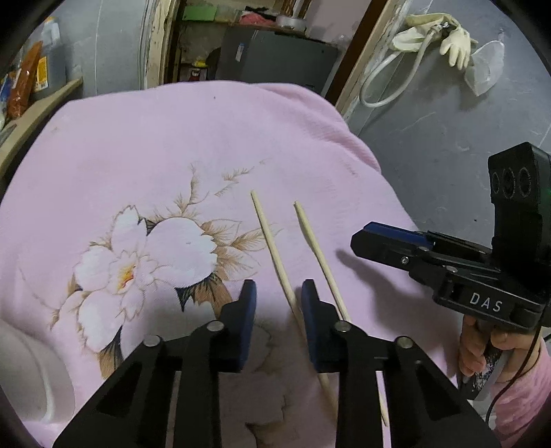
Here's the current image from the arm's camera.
How far back from the lens is point (366, 337)?
A) 0.203 m
B) 0.119 m
C) 0.070 m
C
How far back from the lens is point (335, 340)?
A) 0.034 m
B) 0.074 m
B
How far back from the lens is point (324, 363)?
A) 0.014 m
B) 0.065 m
C) 0.142 m
D) 0.030 m
B
How far back from the lens is point (125, 169)?
A) 0.066 m
B) 0.014 m
C) 0.031 m
D) 0.141 m
D
